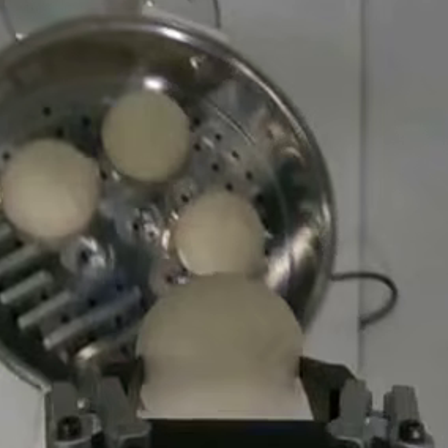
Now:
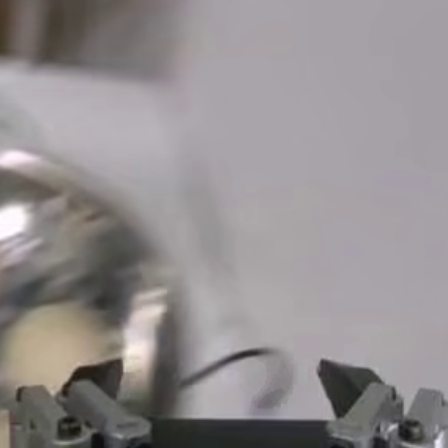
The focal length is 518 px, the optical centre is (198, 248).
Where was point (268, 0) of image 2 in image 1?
out of view
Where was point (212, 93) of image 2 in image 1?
[407, 4]
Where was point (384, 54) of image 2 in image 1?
out of view
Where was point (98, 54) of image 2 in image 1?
out of view
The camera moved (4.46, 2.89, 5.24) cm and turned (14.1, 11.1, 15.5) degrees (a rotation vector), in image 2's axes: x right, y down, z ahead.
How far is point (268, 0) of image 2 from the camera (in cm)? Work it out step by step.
In image 1: out of view, so can't triangulate
Depth ≈ 59.5 cm
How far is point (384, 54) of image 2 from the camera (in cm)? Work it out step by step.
In image 1: out of view, so can't triangulate
Depth ≈ 42.2 cm
